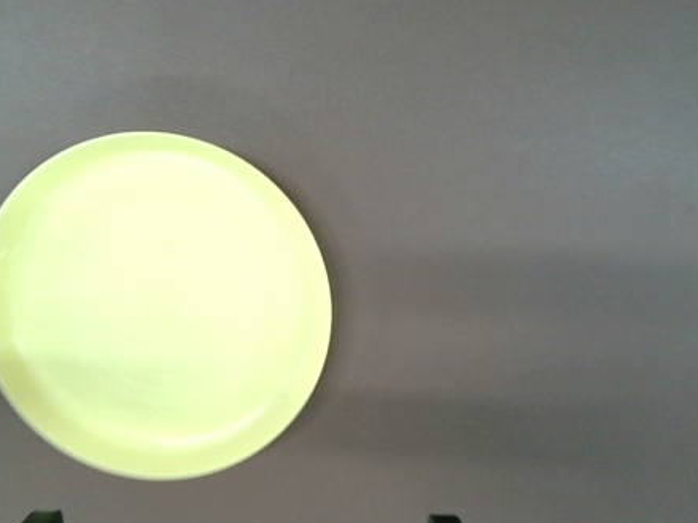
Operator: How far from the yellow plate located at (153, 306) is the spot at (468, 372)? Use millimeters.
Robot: 176
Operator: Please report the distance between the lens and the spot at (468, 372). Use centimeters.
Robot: 34.4
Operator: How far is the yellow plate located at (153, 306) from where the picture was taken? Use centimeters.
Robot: 32.2
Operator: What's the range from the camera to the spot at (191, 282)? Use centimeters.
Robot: 32.2
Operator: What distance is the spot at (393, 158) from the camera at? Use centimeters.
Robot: 32.8
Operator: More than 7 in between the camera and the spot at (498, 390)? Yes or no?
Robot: yes
